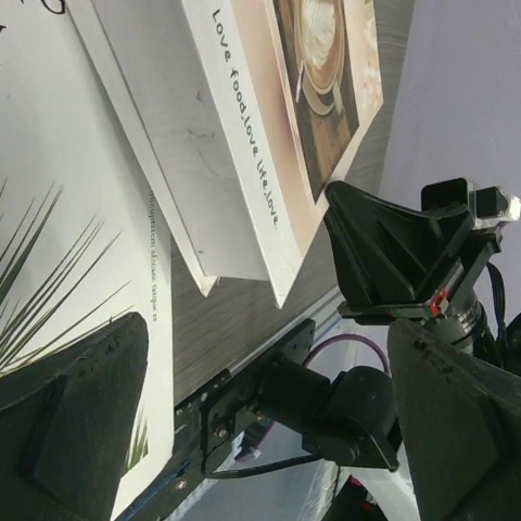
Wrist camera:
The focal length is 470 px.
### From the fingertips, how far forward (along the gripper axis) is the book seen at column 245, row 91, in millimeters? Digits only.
81

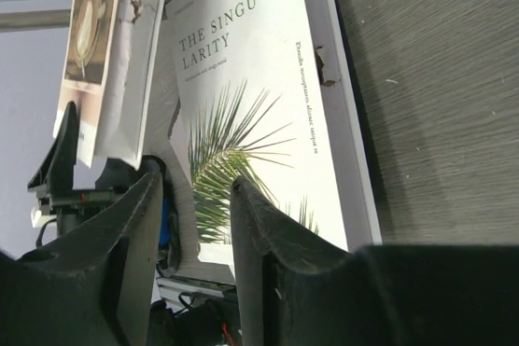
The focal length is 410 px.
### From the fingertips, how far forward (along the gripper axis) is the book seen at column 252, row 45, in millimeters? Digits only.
185

